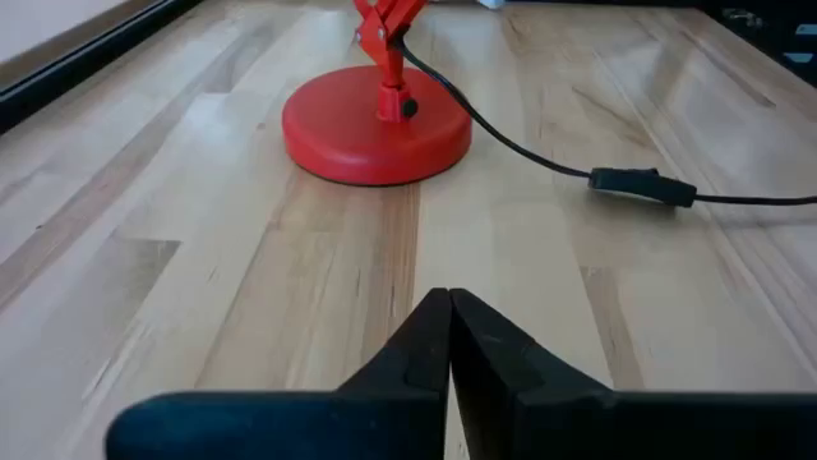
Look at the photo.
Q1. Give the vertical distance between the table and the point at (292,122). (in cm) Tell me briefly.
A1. Relative to the table, the height of the point at (292,122) is 2.4 centimetres.

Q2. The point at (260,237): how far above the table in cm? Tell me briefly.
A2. Relative to the table, the height of the point at (260,237) is 0.0 centimetres.

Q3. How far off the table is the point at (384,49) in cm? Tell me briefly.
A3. The point at (384,49) is 7.5 centimetres above the table.

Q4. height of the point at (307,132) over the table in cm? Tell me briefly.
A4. The point at (307,132) is 2.4 centimetres above the table.

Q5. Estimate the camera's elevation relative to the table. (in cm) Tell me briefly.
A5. The camera is 17.9 centimetres above the table.

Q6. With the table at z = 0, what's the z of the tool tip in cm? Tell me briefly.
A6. The fingertips are 8.8 centimetres off the table.

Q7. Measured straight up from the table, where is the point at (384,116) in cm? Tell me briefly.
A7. Relative to the table, the height of the point at (384,116) is 2.8 centimetres.

